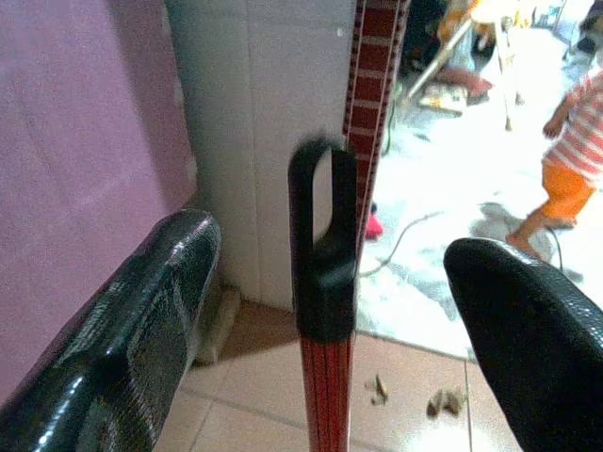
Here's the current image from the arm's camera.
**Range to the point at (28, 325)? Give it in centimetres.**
41.8 cm

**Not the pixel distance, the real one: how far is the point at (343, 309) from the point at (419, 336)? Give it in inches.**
40.7 in

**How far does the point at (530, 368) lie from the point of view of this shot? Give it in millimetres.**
72 mm

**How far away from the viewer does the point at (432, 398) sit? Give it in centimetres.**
92.1 cm

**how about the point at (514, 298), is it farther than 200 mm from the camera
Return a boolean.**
False

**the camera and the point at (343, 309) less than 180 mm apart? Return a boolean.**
True

